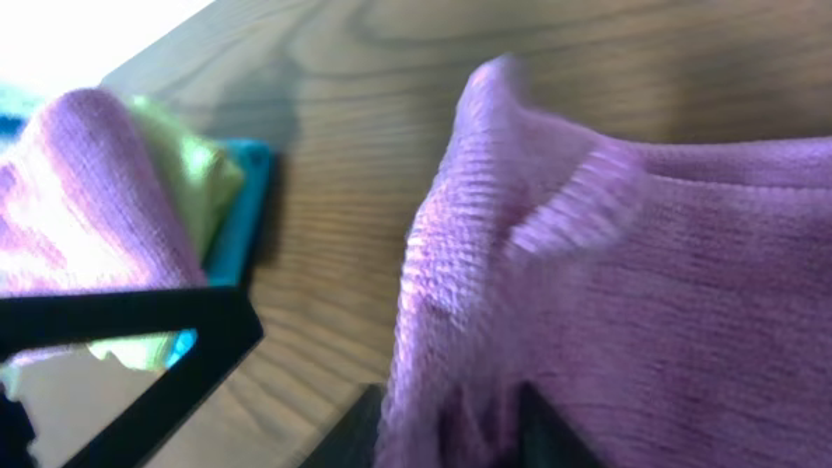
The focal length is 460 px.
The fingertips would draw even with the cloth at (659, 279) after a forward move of 44 mm.
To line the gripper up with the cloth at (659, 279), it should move 62 mm right and 9 mm up.
